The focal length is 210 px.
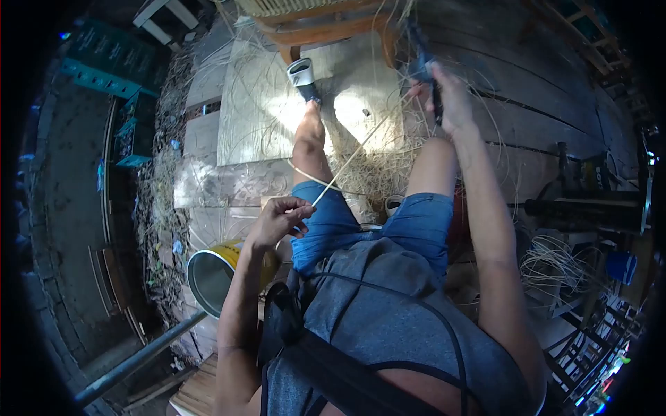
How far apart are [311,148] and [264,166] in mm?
487

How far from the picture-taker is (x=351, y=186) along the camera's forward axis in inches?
34.86

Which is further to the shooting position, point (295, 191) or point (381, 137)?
point (381, 137)

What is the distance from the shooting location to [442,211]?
46.4 centimetres

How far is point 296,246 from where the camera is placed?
1.782 ft

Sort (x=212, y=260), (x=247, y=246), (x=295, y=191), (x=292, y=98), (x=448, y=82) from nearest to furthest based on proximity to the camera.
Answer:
1. (x=448, y=82)
2. (x=247, y=246)
3. (x=295, y=191)
4. (x=212, y=260)
5. (x=292, y=98)

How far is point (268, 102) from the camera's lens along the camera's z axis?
2.995ft

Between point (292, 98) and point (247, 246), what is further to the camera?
point (292, 98)

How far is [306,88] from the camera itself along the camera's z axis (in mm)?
779

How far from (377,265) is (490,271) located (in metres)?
0.197

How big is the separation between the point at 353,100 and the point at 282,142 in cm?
37.6

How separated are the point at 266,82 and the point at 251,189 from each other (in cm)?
55.6

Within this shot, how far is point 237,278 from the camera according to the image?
1.070 feet

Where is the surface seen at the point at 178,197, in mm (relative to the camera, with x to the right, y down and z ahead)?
(-987, -68, 1017)

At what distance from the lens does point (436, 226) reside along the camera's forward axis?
1.535 feet

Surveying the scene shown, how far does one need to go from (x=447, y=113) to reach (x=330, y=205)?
0.345 metres

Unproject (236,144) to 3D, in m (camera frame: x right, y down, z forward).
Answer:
(-0.529, -0.323, 0.947)

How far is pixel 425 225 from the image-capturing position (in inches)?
18.87

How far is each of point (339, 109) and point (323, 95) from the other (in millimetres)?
107

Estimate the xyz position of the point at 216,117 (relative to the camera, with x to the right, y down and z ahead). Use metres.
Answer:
(-0.684, -0.501, 0.944)

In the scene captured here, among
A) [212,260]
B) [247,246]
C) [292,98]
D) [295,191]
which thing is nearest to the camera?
[247,246]

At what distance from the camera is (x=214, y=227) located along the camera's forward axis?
993 millimetres

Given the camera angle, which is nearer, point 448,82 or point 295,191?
point 448,82
